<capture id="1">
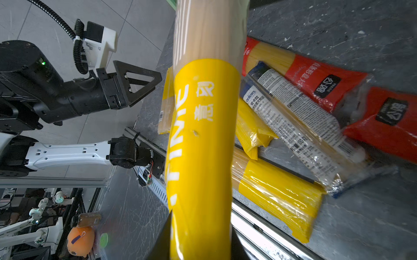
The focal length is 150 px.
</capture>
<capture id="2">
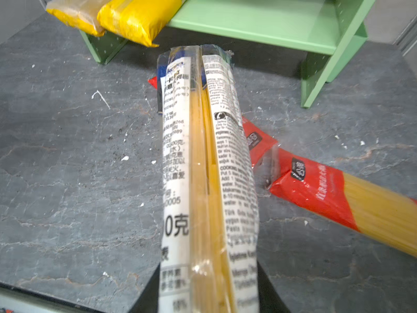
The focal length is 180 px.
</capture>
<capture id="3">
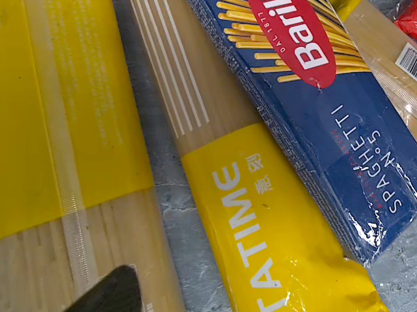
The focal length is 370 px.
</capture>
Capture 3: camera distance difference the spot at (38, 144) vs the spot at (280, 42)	3.1 centimetres
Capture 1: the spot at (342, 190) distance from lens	21.3 centimetres
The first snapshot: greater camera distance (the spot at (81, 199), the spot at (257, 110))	the spot at (81, 199)
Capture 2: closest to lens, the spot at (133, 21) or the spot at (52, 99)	the spot at (133, 21)
